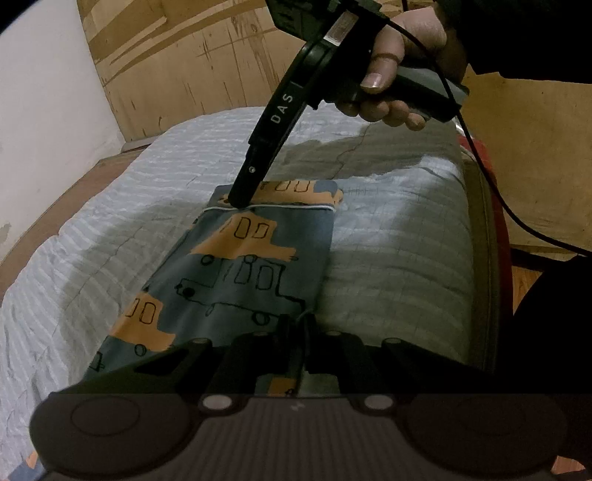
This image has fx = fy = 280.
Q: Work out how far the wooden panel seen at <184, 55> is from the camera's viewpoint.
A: 0.66 metres
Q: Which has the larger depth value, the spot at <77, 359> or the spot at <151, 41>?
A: the spot at <151, 41>
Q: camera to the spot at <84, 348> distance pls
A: 0.17 metres
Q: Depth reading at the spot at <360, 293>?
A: 0.17 metres
